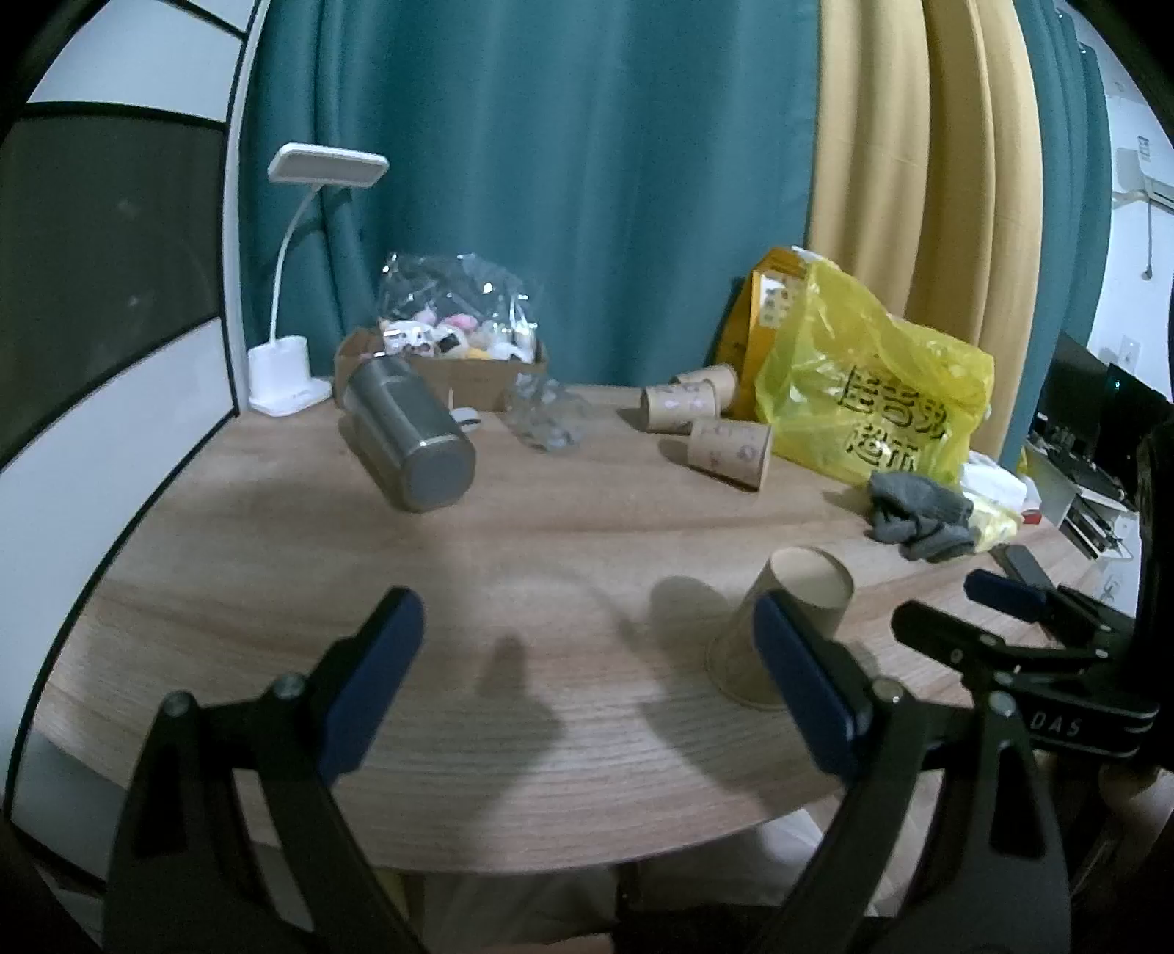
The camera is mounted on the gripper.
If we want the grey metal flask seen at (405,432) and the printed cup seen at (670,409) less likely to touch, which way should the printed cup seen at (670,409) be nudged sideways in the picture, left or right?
right
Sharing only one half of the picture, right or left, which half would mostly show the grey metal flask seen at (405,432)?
left
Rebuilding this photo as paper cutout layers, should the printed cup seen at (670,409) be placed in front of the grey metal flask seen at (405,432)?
no
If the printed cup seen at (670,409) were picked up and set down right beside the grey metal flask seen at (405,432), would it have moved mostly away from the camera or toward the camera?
toward the camera
